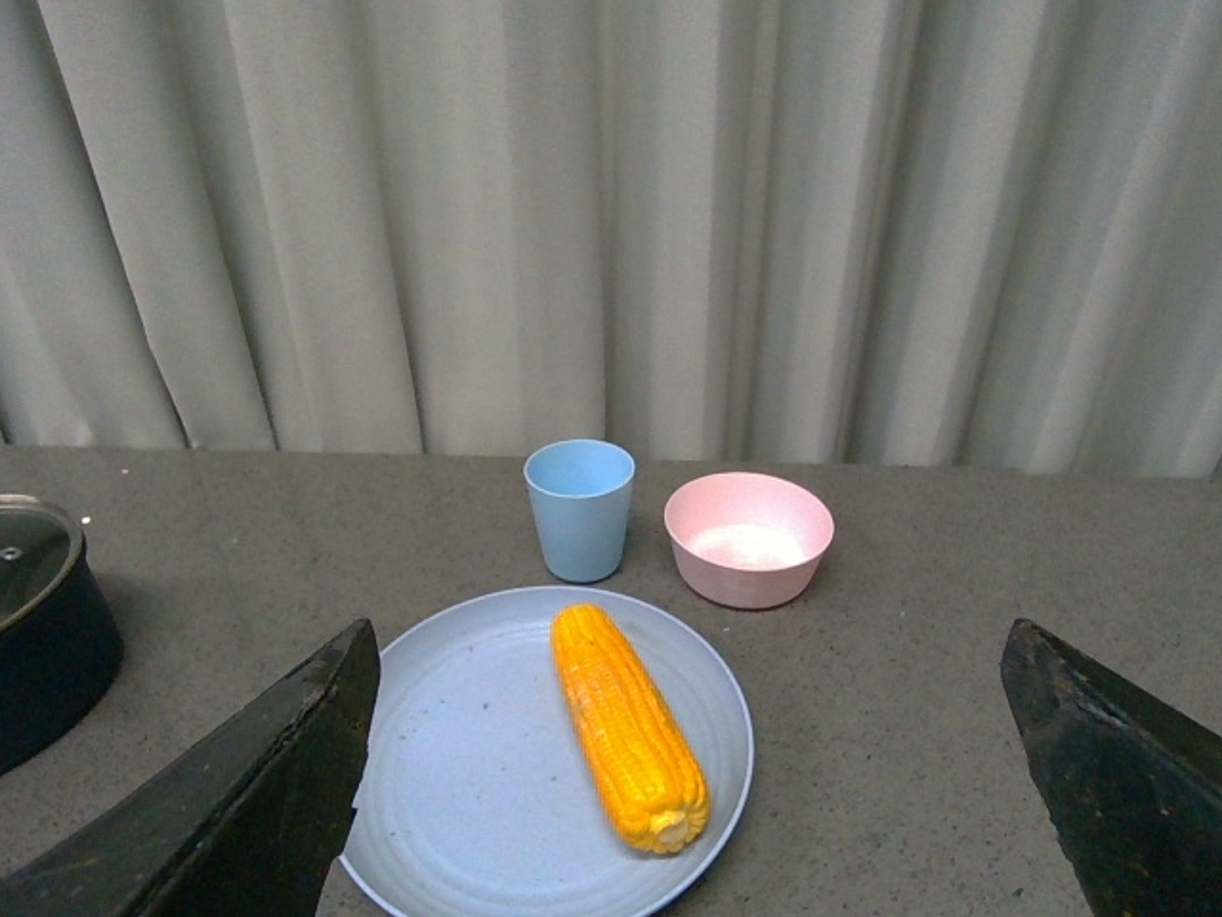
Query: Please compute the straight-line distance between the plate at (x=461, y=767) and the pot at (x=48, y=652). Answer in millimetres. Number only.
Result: 246
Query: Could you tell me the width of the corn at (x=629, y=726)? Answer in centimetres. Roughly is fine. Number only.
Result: 5
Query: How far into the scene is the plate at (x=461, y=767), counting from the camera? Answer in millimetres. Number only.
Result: 411
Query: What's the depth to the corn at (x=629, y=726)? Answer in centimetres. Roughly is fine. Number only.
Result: 38
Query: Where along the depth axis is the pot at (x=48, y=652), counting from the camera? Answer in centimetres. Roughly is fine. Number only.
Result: 43
